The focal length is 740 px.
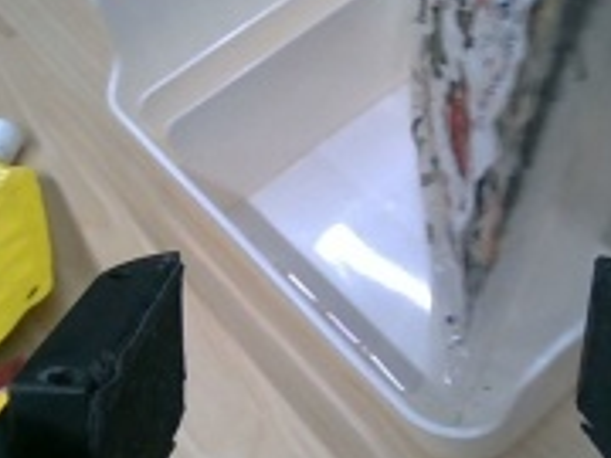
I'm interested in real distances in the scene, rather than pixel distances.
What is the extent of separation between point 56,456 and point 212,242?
0.862 ft

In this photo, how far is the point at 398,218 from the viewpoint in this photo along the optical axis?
314 millimetres

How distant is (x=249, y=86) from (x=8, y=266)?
0.13 metres

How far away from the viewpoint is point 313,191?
1.087 ft

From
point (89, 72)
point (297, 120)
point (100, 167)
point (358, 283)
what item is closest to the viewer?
point (358, 283)

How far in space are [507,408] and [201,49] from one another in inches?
8.81

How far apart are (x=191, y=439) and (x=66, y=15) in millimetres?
289

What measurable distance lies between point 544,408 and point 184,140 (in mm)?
166

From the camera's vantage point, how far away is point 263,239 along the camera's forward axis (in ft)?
1.06

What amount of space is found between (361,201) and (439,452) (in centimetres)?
12.0

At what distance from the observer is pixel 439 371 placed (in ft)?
0.89

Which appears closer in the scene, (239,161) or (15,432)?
(15,432)

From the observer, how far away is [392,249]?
30.6 cm

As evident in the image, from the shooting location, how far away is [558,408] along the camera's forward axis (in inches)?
10.08

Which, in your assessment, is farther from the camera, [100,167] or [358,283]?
[100,167]

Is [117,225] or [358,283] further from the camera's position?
[117,225]

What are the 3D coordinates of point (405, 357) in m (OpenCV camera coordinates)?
(0.038, 0.049, 0.278)

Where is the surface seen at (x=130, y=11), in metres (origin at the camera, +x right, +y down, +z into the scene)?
(-0.074, -0.092, 0.314)

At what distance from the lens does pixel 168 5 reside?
32.3cm

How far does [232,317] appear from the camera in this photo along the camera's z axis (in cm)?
30.5

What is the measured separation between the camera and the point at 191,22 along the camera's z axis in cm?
33.4

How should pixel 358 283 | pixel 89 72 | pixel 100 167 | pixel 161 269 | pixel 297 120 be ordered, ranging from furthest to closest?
pixel 89 72
pixel 100 167
pixel 297 120
pixel 358 283
pixel 161 269

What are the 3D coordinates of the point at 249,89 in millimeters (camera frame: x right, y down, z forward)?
(-22, -55, 297)
